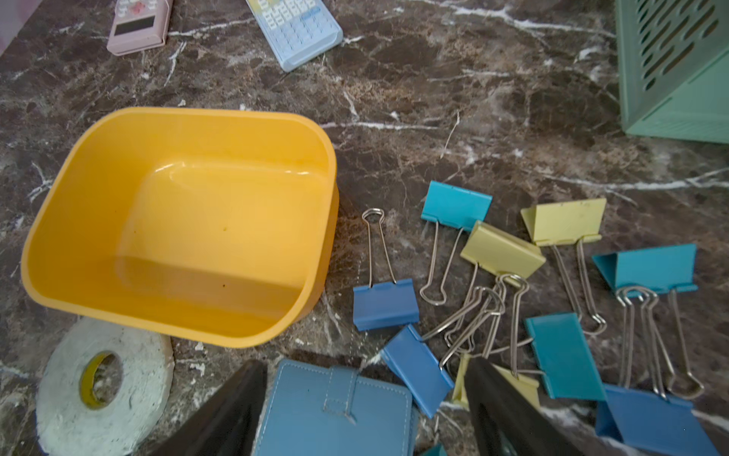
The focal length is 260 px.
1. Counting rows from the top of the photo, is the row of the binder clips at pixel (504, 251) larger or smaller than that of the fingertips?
smaller
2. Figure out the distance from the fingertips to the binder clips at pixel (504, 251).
about 5.9 in
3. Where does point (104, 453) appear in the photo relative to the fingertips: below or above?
below
